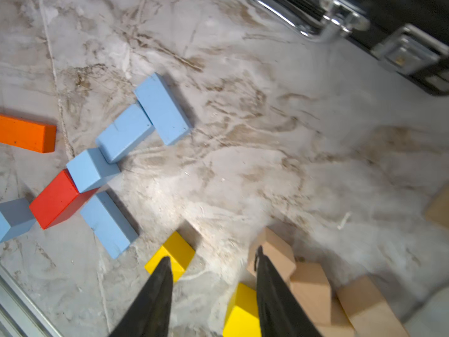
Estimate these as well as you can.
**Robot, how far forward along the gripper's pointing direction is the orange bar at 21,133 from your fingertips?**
152 millimeters

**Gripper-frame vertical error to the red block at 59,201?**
down: 51 millimeters

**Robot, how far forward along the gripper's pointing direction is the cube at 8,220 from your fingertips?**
105 millimeters

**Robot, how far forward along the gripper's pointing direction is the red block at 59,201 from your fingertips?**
102 millimeters

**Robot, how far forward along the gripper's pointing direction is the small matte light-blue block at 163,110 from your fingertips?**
129 millimeters

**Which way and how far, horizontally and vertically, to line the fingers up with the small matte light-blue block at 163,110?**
left: 50 millimeters; up: 28 millimeters

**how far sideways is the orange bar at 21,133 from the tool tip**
left: 217 millimeters

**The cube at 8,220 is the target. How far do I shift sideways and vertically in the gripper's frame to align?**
left: 222 millimeters; down: 79 millimeters

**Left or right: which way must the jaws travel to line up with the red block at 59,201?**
left

